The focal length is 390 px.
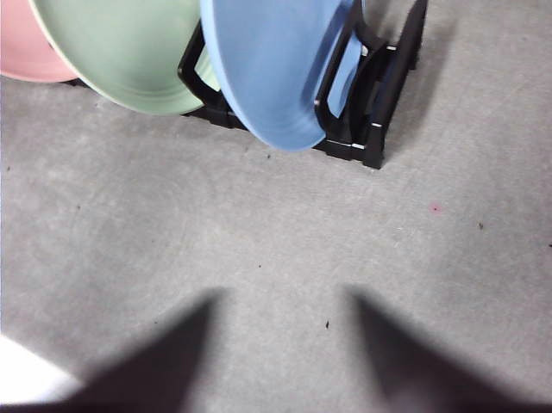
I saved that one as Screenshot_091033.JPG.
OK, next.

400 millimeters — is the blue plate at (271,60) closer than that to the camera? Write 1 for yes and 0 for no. 1
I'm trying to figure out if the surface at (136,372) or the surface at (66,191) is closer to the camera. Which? the surface at (136,372)
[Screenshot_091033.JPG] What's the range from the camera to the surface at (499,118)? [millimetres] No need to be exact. 340 millimeters
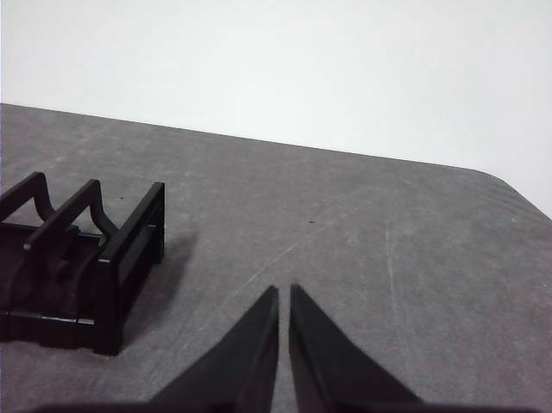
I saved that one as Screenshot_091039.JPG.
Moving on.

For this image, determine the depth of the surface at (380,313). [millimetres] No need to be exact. 344 millimeters
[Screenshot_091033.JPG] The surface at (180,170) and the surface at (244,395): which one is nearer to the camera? the surface at (244,395)
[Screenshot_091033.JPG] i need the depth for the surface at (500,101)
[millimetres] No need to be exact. 344 millimeters
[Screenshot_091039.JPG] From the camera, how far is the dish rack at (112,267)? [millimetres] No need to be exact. 235 millimeters
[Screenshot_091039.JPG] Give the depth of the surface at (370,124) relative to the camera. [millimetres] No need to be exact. 716 millimeters
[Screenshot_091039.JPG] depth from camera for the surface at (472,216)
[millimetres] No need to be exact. 563 millimeters
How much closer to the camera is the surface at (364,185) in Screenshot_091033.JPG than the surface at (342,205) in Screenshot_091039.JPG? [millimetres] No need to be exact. 181 millimeters
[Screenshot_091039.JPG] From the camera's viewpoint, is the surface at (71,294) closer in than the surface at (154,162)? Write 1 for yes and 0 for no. 1
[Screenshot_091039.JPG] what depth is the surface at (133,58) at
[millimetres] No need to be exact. 673 millimeters
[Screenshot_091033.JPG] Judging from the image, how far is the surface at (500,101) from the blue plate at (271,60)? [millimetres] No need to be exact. 208 millimeters
